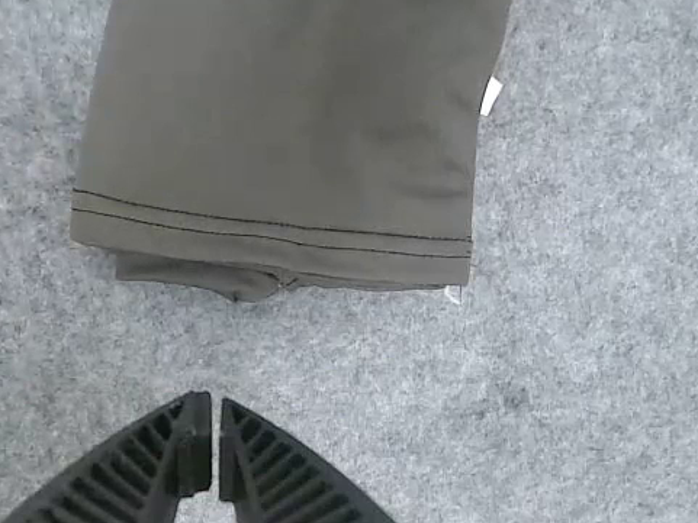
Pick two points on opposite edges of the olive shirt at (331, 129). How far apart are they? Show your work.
Actual size: about 14.8 cm
Endpoints: (86, 129), (476, 129)
Size in the image = 476 - 86 = 390 px
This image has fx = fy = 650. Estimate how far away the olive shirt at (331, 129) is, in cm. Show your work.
Distance = focal length * actual size / size in the image = 650 * 14.8 / 390 = 24.7 cm
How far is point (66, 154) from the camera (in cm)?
25.8
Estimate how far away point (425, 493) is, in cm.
31.4
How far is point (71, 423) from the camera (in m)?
0.27
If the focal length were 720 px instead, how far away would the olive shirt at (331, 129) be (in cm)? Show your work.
Distance = focal length * actual size / size in the image = 720 * 14.8 / 390 = 27.3 cm
